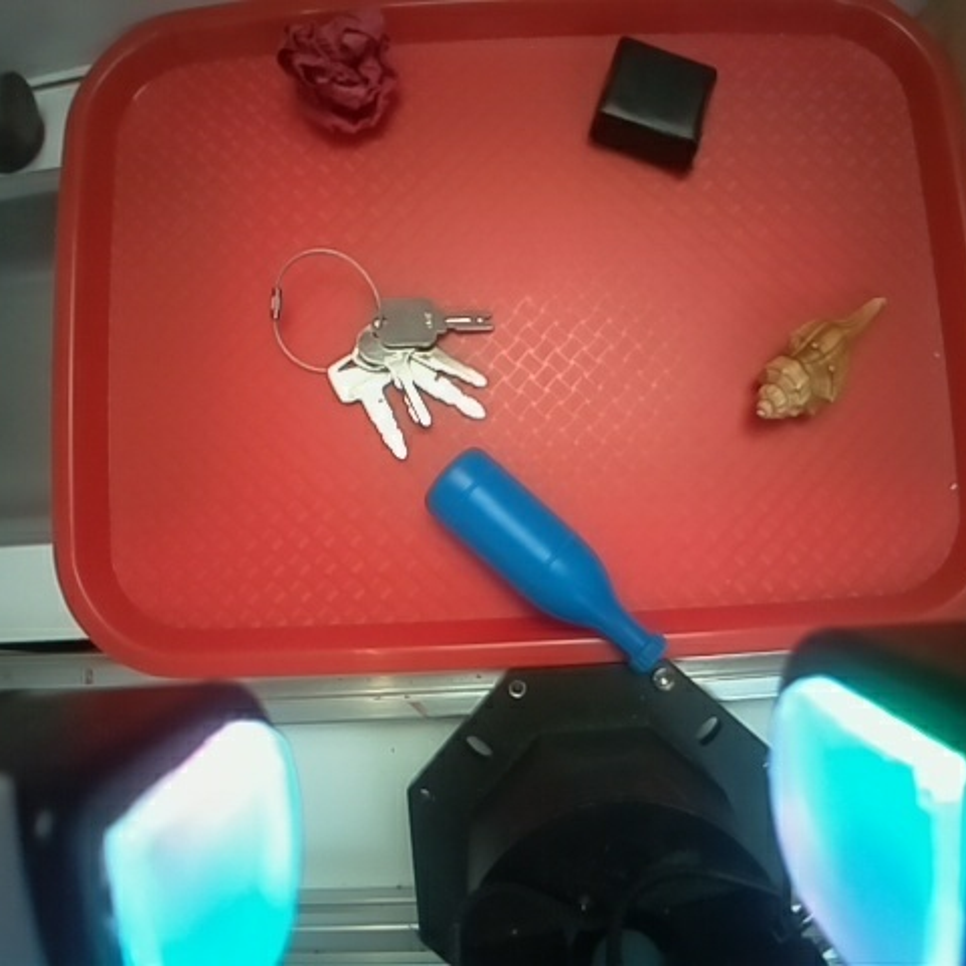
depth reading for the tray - 11.3 in.
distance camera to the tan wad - 10.4 in.
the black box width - 1.8 in.
